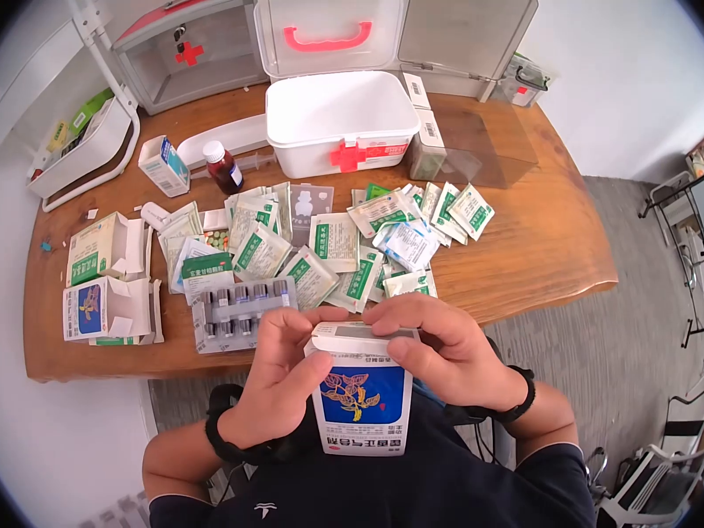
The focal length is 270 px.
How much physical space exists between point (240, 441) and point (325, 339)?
0.132 m

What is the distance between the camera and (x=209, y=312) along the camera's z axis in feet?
1.010

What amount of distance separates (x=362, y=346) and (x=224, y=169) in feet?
1.031

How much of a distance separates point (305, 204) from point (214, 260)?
15.8 centimetres

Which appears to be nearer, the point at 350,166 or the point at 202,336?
the point at 202,336

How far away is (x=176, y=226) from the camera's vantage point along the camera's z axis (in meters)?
0.356

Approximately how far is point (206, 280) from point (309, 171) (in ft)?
0.711

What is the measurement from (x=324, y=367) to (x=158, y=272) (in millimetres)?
339

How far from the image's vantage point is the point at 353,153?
1.122 feet

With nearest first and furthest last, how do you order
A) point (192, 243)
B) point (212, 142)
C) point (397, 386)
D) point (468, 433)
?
point (397, 386) < point (212, 142) < point (192, 243) < point (468, 433)

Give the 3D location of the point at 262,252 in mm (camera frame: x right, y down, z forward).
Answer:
(-120, -15, 352)

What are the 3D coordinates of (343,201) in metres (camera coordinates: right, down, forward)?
(-0.014, -0.095, 0.403)

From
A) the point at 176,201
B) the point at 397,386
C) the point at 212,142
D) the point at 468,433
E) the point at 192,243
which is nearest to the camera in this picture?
the point at 397,386

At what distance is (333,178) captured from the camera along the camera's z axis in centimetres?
42.3

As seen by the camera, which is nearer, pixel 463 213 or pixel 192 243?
pixel 192 243

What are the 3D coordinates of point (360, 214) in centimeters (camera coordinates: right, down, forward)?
(1.2, -6.8, 36.8)

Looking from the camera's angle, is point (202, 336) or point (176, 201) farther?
point (176, 201)

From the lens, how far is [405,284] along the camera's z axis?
35.9 cm

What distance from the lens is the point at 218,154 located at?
1.041 feet

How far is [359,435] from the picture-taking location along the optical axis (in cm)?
22.5

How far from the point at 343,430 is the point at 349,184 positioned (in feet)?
1.136

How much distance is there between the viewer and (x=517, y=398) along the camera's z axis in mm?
199

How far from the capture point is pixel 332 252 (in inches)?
14.16
